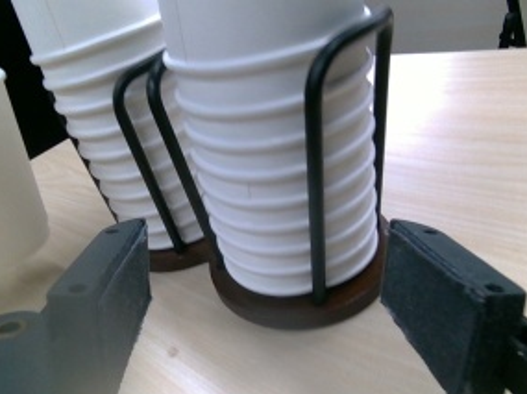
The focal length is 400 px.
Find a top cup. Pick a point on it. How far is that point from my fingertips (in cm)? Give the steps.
Where the fingertips would meet: pixel (263, 252), depth ≈ 11.2 cm
Top cup: pixel (220, 30), depth ≈ 13.5 cm
Forward = object depth - fingertip depth = 13.5 - 11.2 = 2.3 cm
Right of the fingertips ≈ -1.3 cm
Down from the fingertips ≈ -7.3 cm
Total distance = √(forward² + right² + down²) = √(2.3² + (-1.3)² + (-7.3)²) = 7.8 cm
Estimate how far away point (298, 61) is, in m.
0.137
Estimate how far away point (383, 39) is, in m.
0.170
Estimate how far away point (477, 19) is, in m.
1.268
